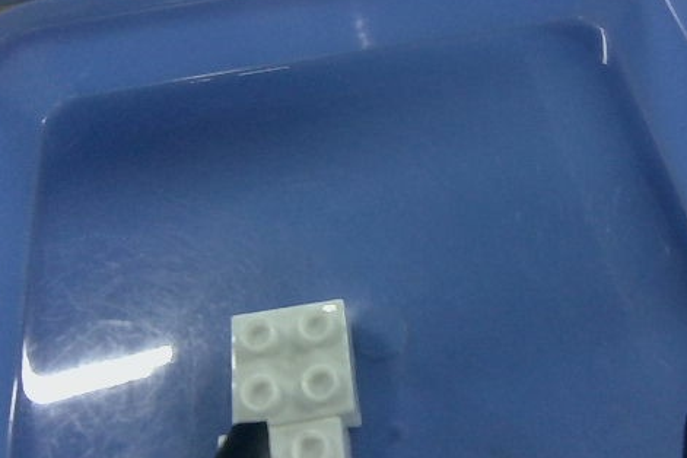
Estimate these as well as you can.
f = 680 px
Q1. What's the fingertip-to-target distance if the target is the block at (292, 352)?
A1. roughly 2.3in

